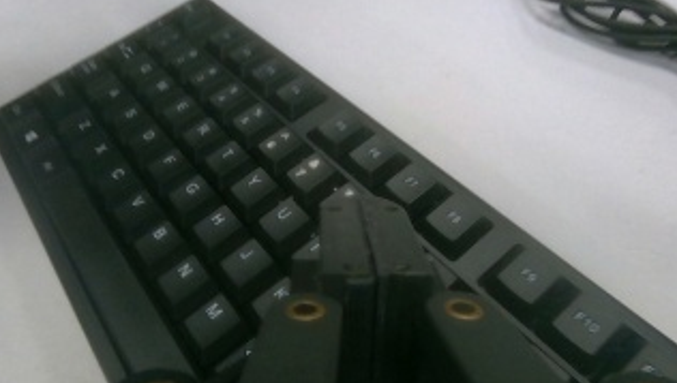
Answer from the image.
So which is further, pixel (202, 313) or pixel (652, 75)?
pixel (652, 75)
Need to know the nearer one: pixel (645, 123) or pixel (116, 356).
pixel (116, 356)
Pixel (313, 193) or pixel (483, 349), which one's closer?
pixel (483, 349)
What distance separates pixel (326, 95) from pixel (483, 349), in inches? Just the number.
5.9
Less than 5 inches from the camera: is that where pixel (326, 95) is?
no
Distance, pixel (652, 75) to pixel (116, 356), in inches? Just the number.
9.6
